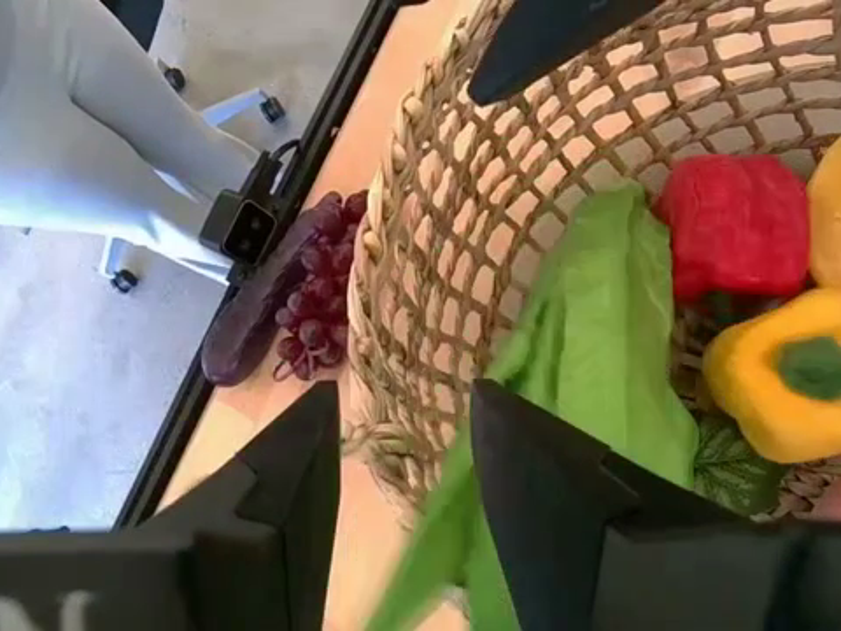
To line the gripper up with the red bell pepper at pixel (738, 225) in its own frame, it must move 0.2 centimeters up.
From the viewpoint of this photo, the long green leafy stalk is 20.6 centimeters away.
The left-right offset of the red bell pepper at pixel (738, 225) with respect to the end effector is 16.9 centimeters right.
The gap between the jaw tips and the yellow bell pepper at pixel (812, 372) is about 22.7 centimeters.
The along-axis distance from the fingertips to the red bell pepper at pixel (738, 225) works out to 16.8 centimeters.
With respect to the gripper tips, the lateral displacement of the long green leafy stalk is 7.6 centimeters right.
